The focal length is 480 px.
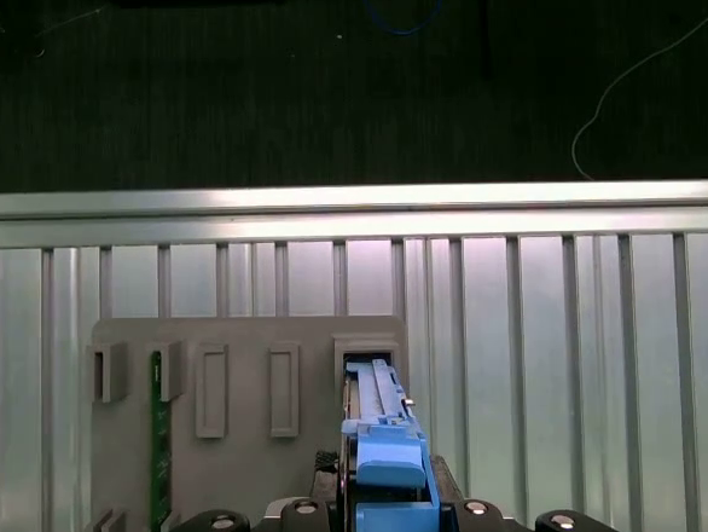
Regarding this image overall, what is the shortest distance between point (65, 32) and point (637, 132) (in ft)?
4.666

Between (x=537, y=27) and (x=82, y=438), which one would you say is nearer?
(x=82, y=438)

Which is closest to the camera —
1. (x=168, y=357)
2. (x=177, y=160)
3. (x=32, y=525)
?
(x=168, y=357)

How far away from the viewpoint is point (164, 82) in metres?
1.141

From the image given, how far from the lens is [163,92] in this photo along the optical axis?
3.741ft

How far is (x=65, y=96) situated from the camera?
1.135 metres

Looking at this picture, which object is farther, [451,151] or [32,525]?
[451,151]

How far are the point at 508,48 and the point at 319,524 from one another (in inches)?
50.77

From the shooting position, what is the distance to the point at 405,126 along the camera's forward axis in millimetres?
1157

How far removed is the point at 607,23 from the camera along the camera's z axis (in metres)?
1.197

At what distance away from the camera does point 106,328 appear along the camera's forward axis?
1.019 feet

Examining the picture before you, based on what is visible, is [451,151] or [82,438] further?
[451,151]

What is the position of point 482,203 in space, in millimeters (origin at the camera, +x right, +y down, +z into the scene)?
(89, -43, 330)

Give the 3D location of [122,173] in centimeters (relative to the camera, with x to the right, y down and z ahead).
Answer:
(-55.2, -22.0, 113.2)

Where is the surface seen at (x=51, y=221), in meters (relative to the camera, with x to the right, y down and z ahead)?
(-0.204, -0.030, 0.320)

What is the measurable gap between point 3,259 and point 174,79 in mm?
957

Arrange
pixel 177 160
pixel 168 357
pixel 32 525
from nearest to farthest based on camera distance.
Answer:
pixel 168 357 < pixel 32 525 < pixel 177 160

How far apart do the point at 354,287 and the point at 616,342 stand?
186 mm

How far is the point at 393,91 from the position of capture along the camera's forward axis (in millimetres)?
1160

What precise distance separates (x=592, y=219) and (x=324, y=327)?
0.200 meters

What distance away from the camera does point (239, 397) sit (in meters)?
0.308

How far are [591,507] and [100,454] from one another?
1.088ft

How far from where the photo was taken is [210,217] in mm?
323
